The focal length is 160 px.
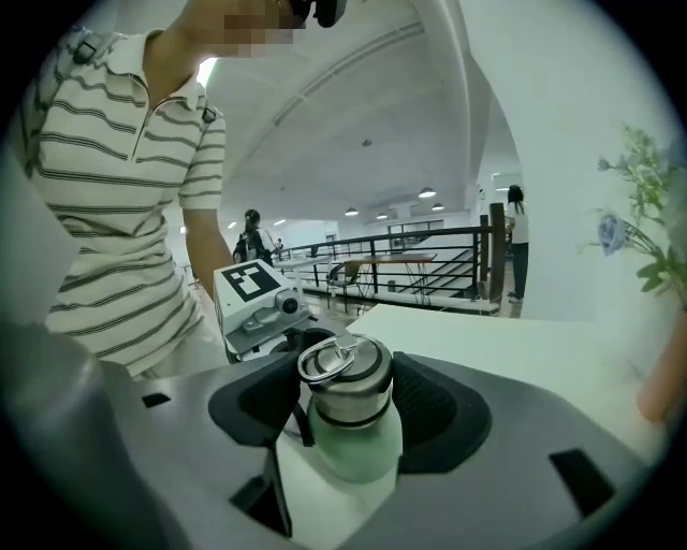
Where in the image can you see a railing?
[429, 264]

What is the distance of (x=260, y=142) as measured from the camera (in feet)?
7.392

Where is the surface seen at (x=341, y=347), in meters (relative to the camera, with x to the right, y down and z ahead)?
(-0.002, 0.047, 0.100)

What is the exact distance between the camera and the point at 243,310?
0.443ft

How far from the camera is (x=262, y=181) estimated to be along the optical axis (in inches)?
140.13

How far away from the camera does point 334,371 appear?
8.9 cm

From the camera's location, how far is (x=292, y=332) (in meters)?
0.164

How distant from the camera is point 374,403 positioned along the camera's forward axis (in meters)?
0.089

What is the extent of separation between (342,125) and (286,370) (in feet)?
10.753

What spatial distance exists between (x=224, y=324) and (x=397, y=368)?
148 millimetres

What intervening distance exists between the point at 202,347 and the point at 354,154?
12.557 feet

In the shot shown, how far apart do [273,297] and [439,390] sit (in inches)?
6.34

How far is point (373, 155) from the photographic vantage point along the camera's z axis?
295.9 cm

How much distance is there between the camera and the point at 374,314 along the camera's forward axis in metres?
0.424

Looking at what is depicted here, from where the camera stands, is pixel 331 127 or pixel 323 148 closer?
pixel 331 127

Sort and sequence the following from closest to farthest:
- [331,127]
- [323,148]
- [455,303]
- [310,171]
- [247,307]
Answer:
[247,307]
[455,303]
[331,127]
[323,148]
[310,171]

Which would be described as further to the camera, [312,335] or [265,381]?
[312,335]

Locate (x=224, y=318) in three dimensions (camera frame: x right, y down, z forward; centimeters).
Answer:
(-10.5, 3.8, 12.0)
